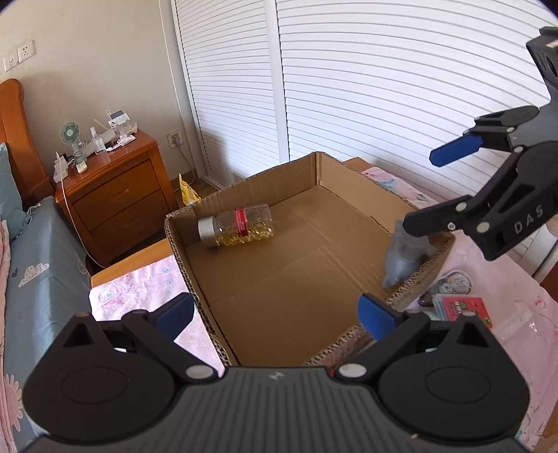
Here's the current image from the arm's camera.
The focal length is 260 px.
Could you figure out which of the spot at (254, 363) and the spot at (294, 197) is farther away? -> The spot at (294, 197).
Could you figure out which of the spot at (196, 157) and the spot at (350, 219) is farther away? -> The spot at (196, 157).
Could you figure out which of the spot at (184, 354) and the spot at (107, 303) is farther away? -> The spot at (107, 303).
Estimate, in the real 3D scene, the distance from the spot at (350, 219) to the spot at (107, 303). -> 364 mm.
Distance of the spot at (397, 168) from the lens? -> 553 mm.
Distance, the spot at (254, 363) to the spot at (184, 354)? -> 184 mm.
